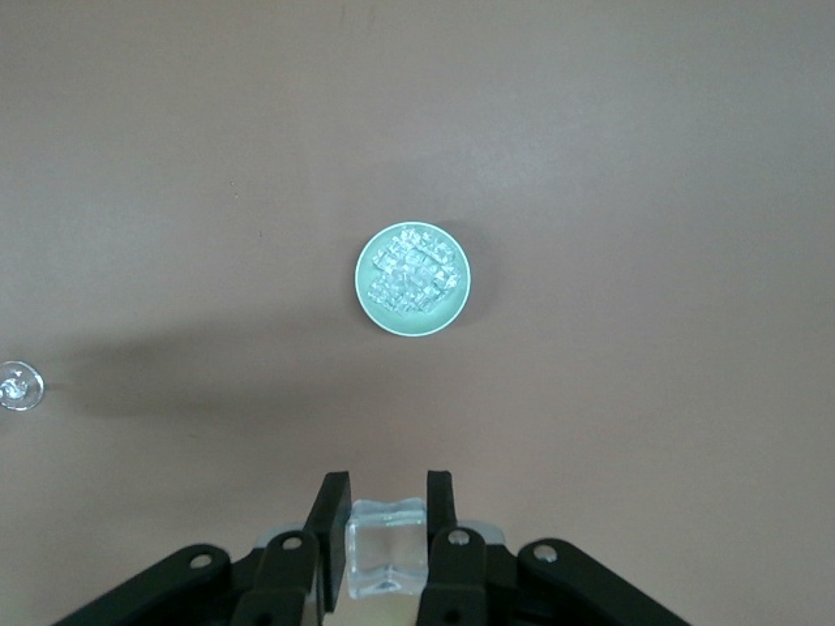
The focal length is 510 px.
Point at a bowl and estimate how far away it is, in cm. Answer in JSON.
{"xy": [412, 279], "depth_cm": 61.4}
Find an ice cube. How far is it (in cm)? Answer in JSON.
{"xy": [384, 549], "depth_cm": 15.6}
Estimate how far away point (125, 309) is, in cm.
65.7
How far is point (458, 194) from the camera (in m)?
0.622
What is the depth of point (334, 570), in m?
0.130
